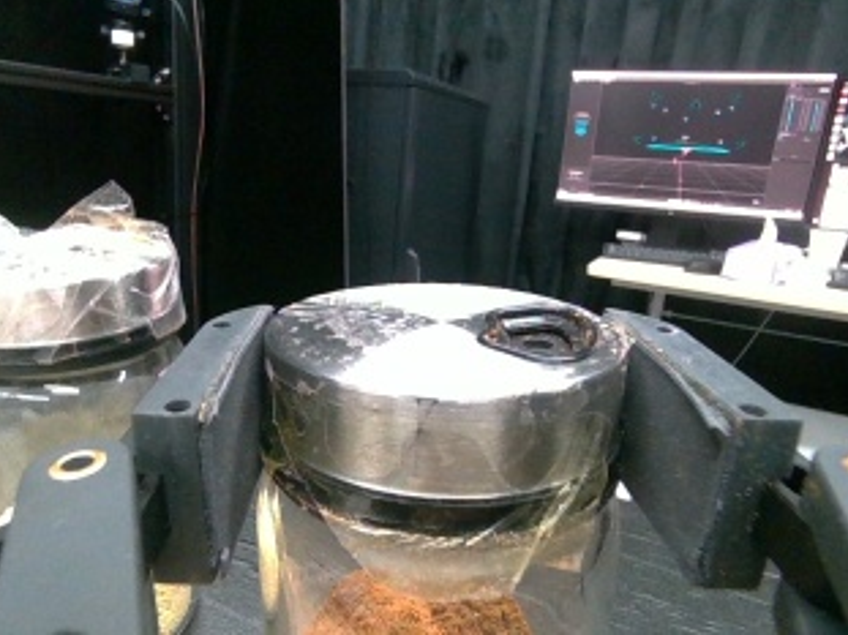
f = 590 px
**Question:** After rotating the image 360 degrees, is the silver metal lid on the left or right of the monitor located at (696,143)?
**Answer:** left

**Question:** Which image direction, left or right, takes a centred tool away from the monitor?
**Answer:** left

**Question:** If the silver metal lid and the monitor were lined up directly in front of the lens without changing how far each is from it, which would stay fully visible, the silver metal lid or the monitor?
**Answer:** the silver metal lid

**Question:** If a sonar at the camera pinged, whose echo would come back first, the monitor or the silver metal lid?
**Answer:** the silver metal lid

